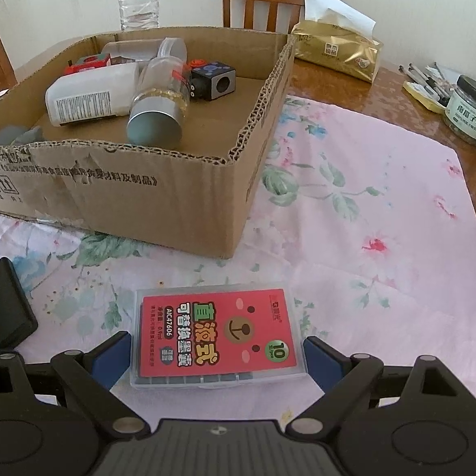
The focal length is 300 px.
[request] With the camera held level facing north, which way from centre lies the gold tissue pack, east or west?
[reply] East.
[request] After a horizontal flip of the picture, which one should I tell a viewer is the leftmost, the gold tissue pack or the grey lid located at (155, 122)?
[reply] The gold tissue pack.
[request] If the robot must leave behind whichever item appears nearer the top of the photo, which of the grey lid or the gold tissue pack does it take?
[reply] The grey lid.
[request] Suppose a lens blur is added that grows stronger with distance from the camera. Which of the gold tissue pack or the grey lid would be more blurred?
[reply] The gold tissue pack.
